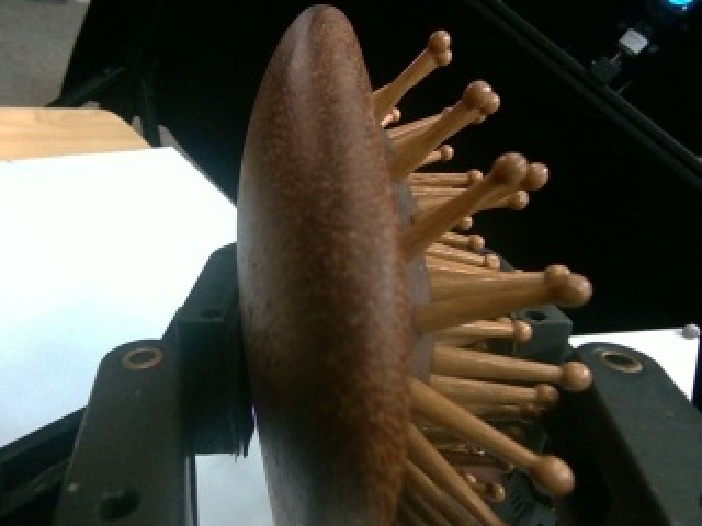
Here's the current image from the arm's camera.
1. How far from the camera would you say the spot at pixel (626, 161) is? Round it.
The camera's distance to the spot at pixel (626, 161) comes out to 0.93 m.
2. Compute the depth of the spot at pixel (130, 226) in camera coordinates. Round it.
Along the camera's viewing axis, the spot at pixel (130, 226) is 0.40 m out.
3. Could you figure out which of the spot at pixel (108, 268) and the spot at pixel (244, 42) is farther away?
As for the spot at pixel (108, 268) and the spot at pixel (244, 42), the farther away is the spot at pixel (244, 42).
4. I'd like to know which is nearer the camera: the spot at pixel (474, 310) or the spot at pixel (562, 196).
Of the spot at pixel (474, 310) and the spot at pixel (562, 196), the one in front from the camera's view is the spot at pixel (474, 310).
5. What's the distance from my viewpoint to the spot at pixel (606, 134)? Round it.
The picture puts the spot at pixel (606, 134) at a depth of 0.94 m.
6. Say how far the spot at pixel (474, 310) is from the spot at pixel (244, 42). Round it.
Taking depth into account, the spot at pixel (474, 310) and the spot at pixel (244, 42) are 1.32 m apart.
